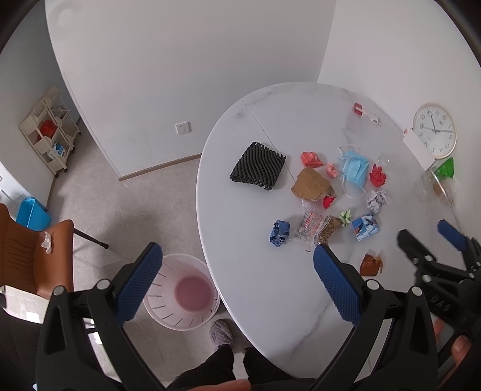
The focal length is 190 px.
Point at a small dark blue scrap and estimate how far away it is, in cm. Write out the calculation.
Location: (279, 234)
Edges: (276, 246), (284, 221)
Size in pixels = sqrt((284 - 276)^2 + (246 - 221)^2) = 26 px
Actual size ≈ 5.0 cm
Depth = focal length * actual size / size in pixels = 190 * 5.0 / 26 = 36.5 cm
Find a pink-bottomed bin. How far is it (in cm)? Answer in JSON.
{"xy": [181, 299], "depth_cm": 67.7}
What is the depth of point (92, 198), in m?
1.255
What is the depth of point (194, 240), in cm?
113.1
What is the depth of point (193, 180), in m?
1.367
